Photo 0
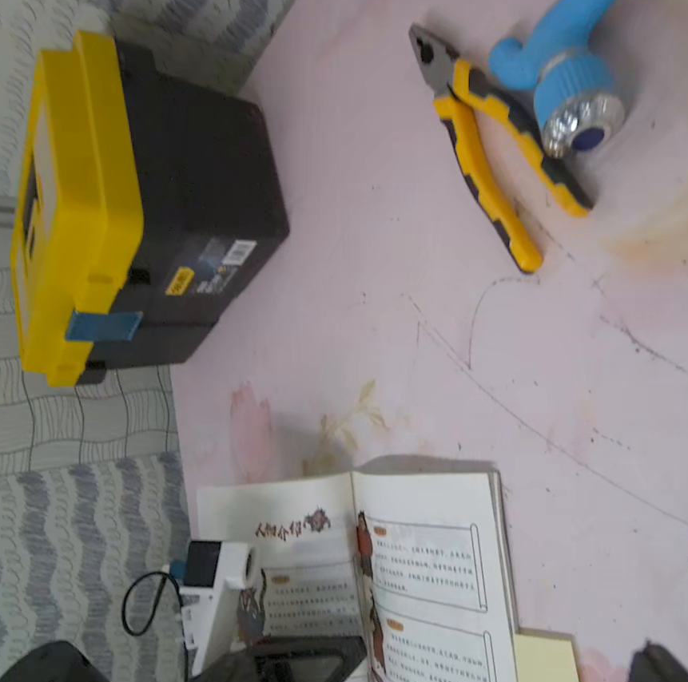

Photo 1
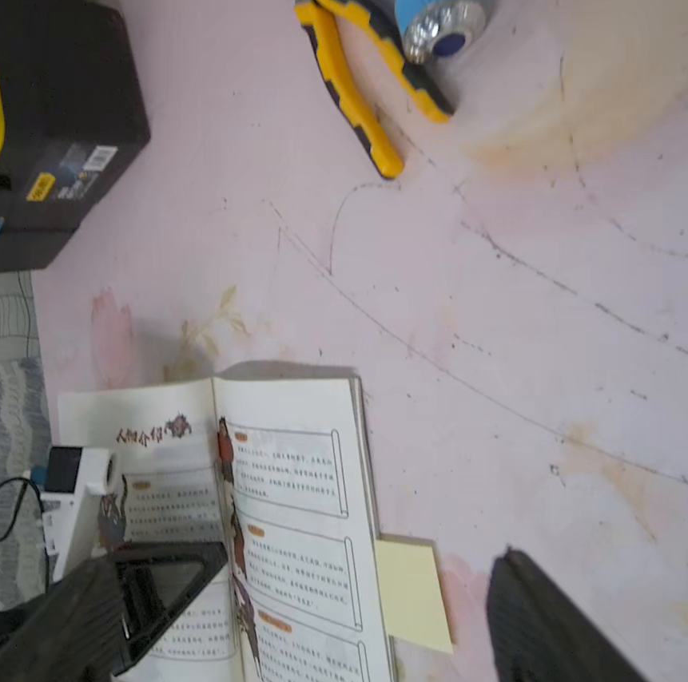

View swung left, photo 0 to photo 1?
no
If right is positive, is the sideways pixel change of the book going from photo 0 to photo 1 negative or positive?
negative
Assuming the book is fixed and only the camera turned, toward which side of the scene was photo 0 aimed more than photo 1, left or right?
left
